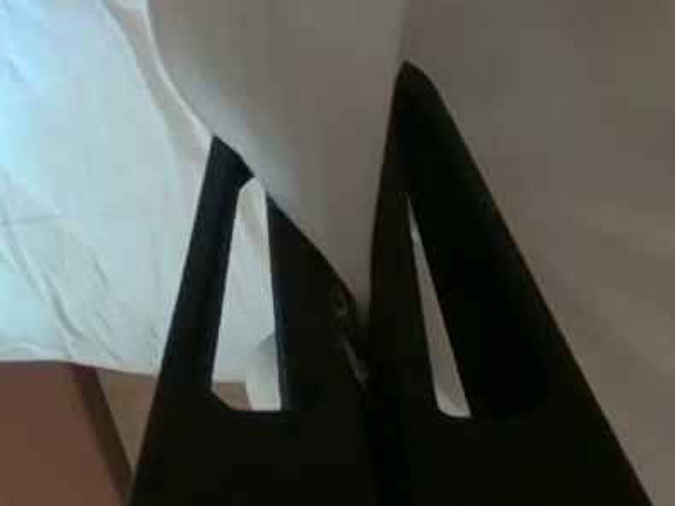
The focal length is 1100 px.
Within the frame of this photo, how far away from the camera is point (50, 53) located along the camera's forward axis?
77.4 centimetres

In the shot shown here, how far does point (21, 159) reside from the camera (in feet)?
2.781

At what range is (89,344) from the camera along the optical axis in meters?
0.906

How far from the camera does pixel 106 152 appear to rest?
2.520 feet

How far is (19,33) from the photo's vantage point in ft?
2.603

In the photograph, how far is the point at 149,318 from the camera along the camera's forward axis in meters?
0.822

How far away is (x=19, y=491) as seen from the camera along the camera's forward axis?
6.712 feet
